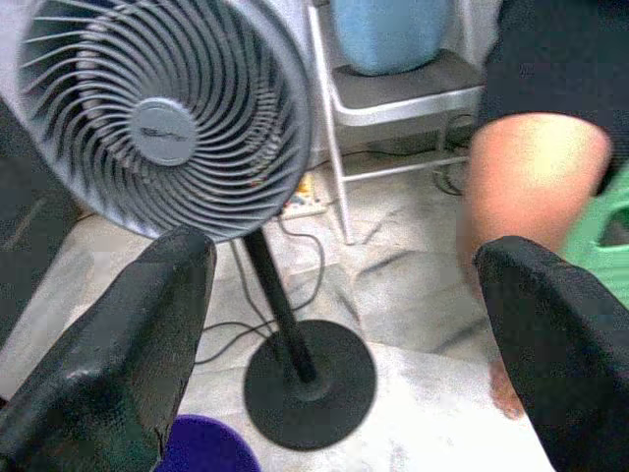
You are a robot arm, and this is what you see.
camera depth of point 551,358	7.3 cm.
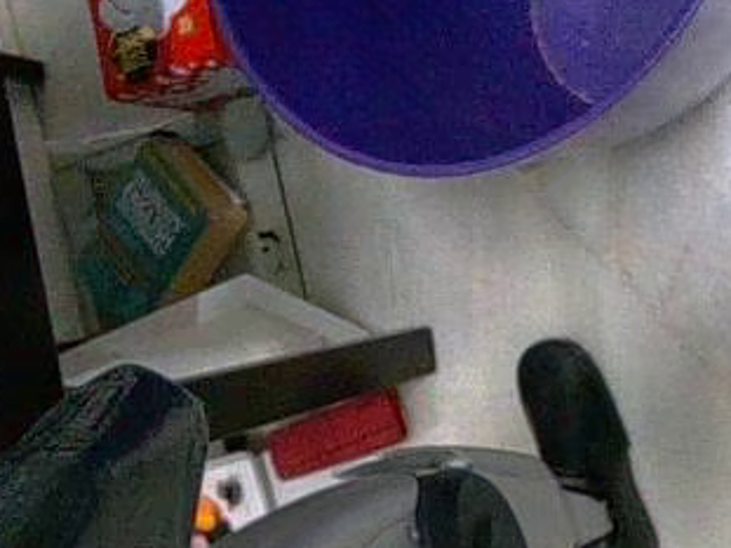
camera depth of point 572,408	66.0 cm.
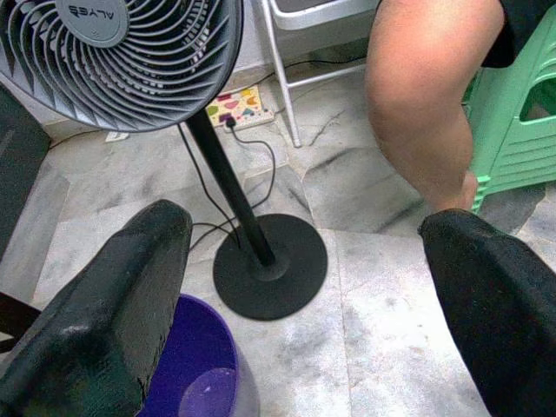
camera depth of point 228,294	85.2 cm.
